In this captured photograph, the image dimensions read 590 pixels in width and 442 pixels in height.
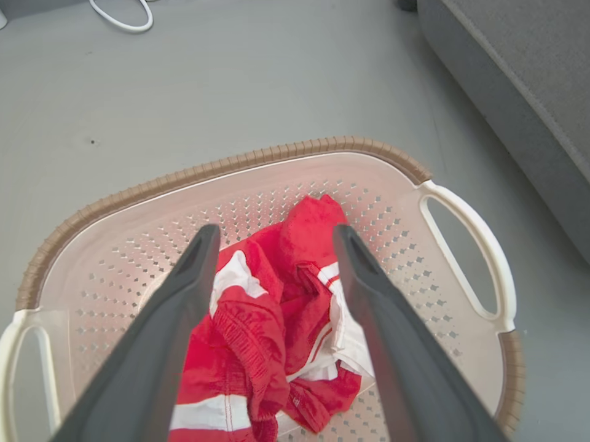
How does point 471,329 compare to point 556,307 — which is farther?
point 556,307

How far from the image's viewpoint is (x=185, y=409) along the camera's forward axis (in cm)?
19.3

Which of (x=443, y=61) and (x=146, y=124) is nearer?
(x=146, y=124)

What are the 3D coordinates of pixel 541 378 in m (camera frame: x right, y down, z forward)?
(0.283, 0.182, 0.341)

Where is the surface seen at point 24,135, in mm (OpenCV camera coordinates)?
(-350, -110, 361)

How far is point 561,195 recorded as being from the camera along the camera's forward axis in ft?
1.089

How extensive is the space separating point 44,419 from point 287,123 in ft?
1.390

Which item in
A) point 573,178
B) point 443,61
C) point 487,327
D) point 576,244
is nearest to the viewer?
point 487,327

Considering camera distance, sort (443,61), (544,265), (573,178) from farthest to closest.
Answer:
(443,61) → (544,265) → (573,178)

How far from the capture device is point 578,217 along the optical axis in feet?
1.059

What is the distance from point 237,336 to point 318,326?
0.075m

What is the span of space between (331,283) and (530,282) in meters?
0.308

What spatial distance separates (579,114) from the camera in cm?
27.7

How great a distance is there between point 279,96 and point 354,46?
0.543 feet

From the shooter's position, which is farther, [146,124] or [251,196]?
[146,124]

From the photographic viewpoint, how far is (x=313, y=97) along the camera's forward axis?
0.431 meters

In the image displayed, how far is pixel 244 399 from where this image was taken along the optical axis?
0.196 metres

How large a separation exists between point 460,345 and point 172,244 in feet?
0.815

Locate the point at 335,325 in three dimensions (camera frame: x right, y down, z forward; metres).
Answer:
(0.032, 0.083, 0.240)

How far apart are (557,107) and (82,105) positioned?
1.843 ft

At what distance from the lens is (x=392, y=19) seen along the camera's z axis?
20.05 inches

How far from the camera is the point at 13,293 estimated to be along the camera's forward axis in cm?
30.3

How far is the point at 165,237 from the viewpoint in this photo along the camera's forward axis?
250 mm
